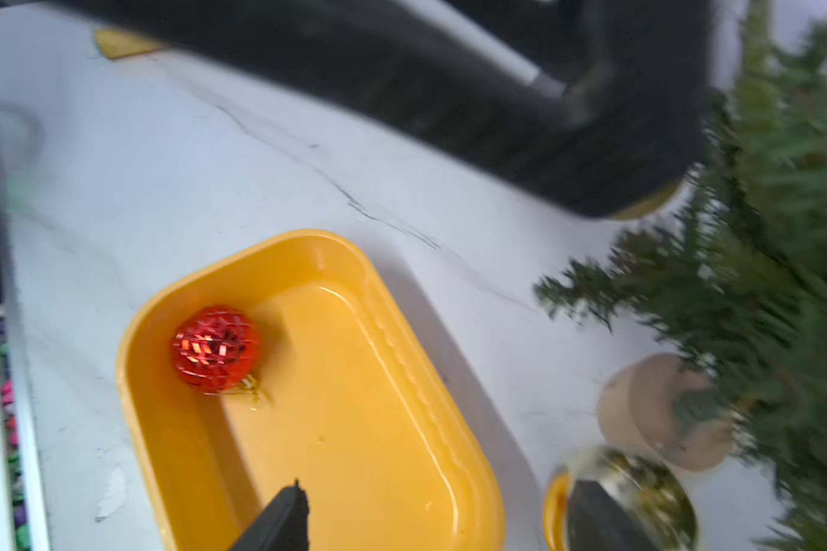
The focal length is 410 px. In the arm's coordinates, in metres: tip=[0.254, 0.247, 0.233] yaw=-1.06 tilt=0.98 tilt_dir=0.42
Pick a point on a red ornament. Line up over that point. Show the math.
Red ornament: at (219, 342)
Spot straight below the gripper: (393, 516)
Gap right in the picture ≈ -0.122 m
Gap up in the picture ≈ 0.091 m
Picture right, in the arm's axes = (cos(yaw), sin(yaw)) = (cos(-1.06), sin(-1.06)) = (0.489, -0.872)
Picture up, in the arm's axes = (-sin(yaw), cos(yaw)) = (0.872, 0.489)
Move = gap right × picture right + gap up × picture up = -0.122 × (0.489, -0.872) + 0.091 × (0.872, 0.489) = (0.020, 0.151) m
Goal = tip + move = (0.254, 0.247) + (0.020, 0.151) = (0.274, 0.398) m
Length of the move = √(0.020² + 0.151²) = 0.152 m
Lined up already (within 0.02 m)? 0.152 ≥ 0.02, so no
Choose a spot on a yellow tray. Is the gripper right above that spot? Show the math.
Yellow tray: at (355, 425)
Spot straight below the gripper: (393, 516)
Gap right in the picture ≈ -0.031 m
Gap up in the picture ≈ 0.054 m
Picture right, in the arm's axes = (cos(yaw), sin(yaw)) = (cos(-1.06), sin(-1.06)) = (0.489, -0.872)
Picture up, in the arm's axes = (-sin(yaw), cos(yaw)) = (0.872, 0.489)
Move = gap right × picture right + gap up × picture up = -0.031 × (0.489, -0.872) + 0.054 × (0.872, 0.489) = (0.032, 0.053) m
Goal = tip + move = (0.254, 0.247) + (0.032, 0.053) = (0.286, 0.300) m
Length of the move = √(0.032² + 0.053²) = 0.062 m
Lined up (within 0.02 m)? 0.062 ≥ 0.02, so no
